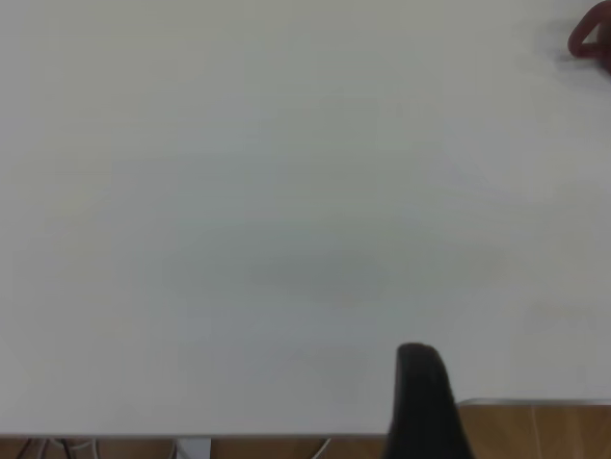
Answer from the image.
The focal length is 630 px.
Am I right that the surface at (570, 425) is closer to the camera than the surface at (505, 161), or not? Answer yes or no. No
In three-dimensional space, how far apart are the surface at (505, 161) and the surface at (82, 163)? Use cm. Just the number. 35.7
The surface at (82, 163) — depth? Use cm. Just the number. 54.3
